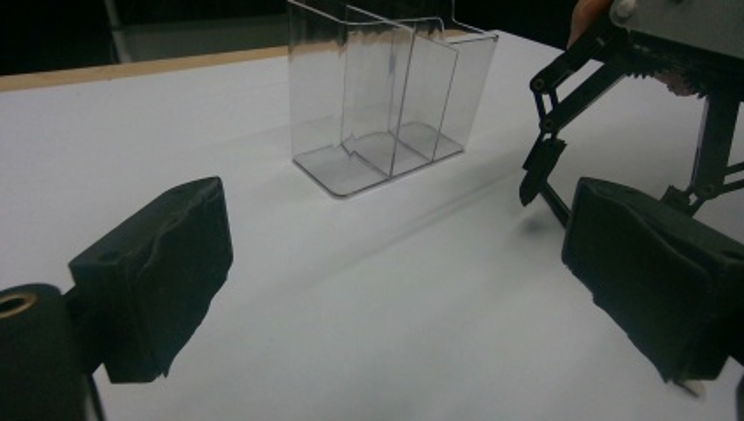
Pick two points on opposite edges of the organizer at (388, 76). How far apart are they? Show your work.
Actual size ≈ 12.9 cm
Opposite edges: (290, 98), (478, 98)
Apparent size = 478 - 290 = 188 px
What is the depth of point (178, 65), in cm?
43.8
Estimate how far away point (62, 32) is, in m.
1.244
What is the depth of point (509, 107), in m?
0.385
